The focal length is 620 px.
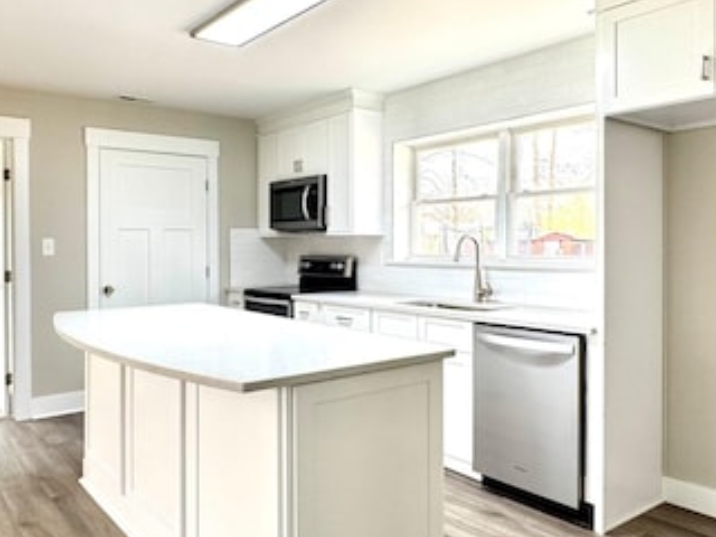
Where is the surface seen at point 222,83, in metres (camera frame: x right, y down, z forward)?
(-0.93, -1.27, 4.18)

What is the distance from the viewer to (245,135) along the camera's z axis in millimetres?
5406

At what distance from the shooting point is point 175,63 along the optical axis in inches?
145

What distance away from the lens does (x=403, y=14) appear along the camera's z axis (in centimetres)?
291

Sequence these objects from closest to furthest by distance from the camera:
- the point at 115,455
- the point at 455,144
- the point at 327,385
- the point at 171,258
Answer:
the point at 327,385 < the point at 115,455 < the point at 455,144 < the point at 171,258

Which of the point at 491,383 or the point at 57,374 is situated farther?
the point at 57,374

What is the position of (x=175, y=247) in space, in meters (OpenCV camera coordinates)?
(-1.50, -0.19, 5.05)

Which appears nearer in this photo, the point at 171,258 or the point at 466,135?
the point at 466,135

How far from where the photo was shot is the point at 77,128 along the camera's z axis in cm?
452

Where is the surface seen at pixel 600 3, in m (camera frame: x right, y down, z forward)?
(1.02, -1.13, 2.60)

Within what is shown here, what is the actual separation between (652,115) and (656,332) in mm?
1015

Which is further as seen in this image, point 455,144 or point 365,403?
point 455,144

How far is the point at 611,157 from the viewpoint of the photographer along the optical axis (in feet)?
8.91

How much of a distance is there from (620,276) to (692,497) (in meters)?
1.11

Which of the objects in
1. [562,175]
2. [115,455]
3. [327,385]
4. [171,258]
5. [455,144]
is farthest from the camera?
[171,258]

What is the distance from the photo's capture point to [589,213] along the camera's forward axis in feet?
11.3

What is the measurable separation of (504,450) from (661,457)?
0.73 metres

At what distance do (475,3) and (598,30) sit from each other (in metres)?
0.55

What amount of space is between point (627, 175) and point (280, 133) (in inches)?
121

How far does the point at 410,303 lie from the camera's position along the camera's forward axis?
3.96m

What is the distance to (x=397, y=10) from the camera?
285 centimetres

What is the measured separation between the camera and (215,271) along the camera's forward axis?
17.3 feet

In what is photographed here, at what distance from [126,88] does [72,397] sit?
2.27 meters
